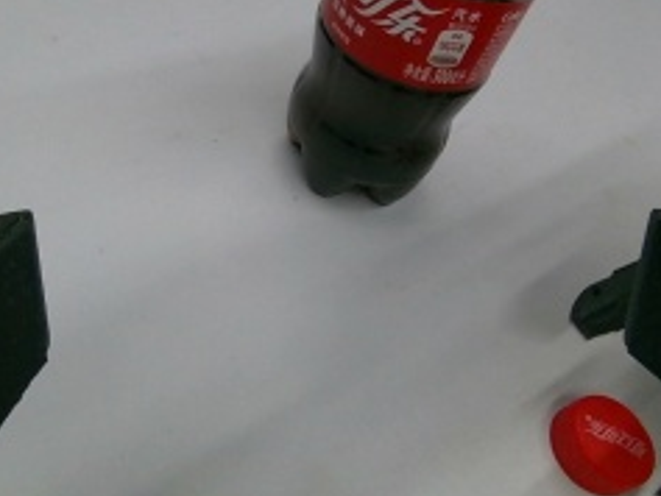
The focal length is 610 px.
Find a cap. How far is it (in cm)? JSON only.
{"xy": [601, 444], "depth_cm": 19.0}
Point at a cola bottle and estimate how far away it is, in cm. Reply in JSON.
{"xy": [416, 29], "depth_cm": 17.4}
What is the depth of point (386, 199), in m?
0.24
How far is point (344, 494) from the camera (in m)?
0.17
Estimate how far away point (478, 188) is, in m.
0.26
